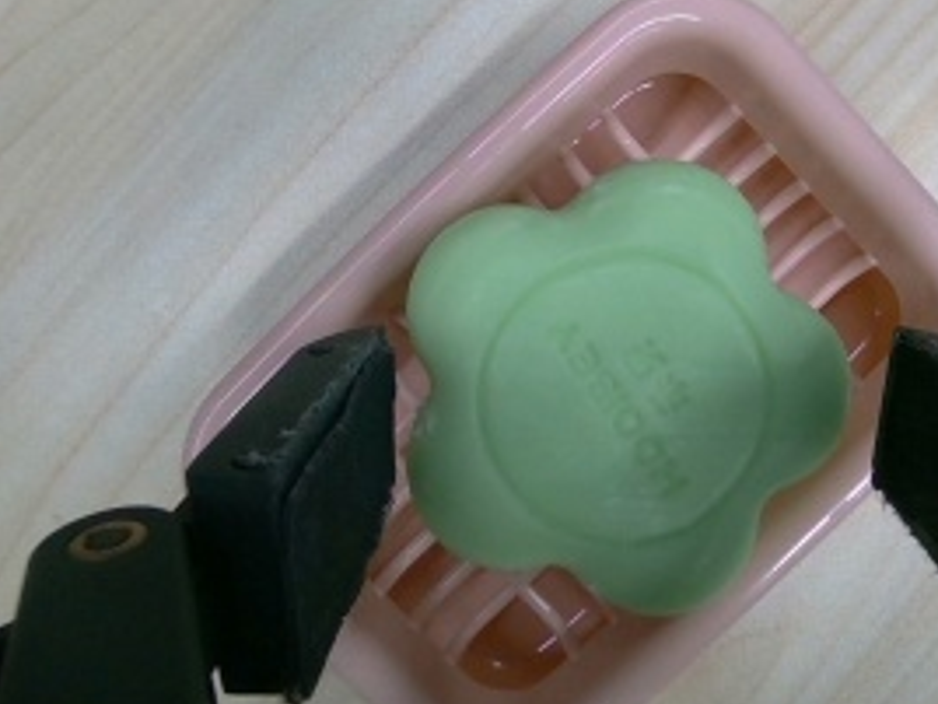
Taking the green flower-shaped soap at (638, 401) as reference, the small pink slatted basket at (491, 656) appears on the left side in the photo.
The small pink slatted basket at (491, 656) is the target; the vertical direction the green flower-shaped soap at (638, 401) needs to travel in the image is down.
